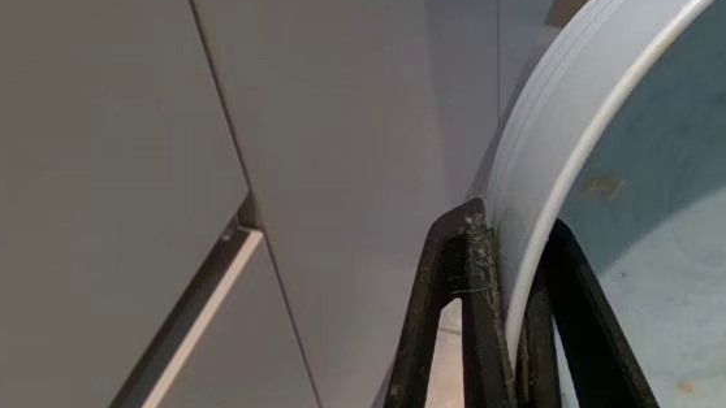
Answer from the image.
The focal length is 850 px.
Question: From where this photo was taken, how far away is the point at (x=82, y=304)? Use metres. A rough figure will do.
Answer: 0.38 m

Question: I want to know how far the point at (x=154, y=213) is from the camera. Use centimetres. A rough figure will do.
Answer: 41 cm

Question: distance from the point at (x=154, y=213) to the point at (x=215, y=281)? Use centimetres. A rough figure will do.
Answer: 8 cm

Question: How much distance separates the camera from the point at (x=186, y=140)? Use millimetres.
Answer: 417 mm

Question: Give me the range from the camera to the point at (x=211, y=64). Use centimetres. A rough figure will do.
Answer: 43 cm

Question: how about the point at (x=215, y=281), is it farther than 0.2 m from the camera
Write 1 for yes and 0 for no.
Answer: 1

